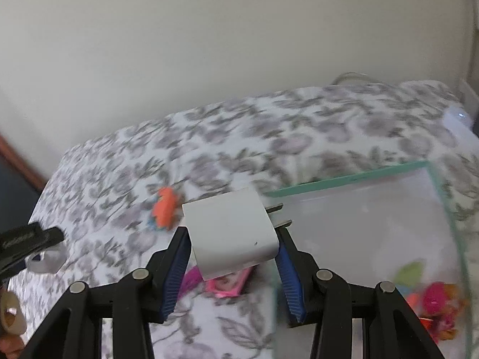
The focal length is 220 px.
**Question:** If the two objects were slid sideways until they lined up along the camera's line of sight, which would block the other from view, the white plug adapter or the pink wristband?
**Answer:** The white plug adapter

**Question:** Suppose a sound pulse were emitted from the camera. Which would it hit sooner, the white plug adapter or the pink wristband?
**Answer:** The white plug adapter

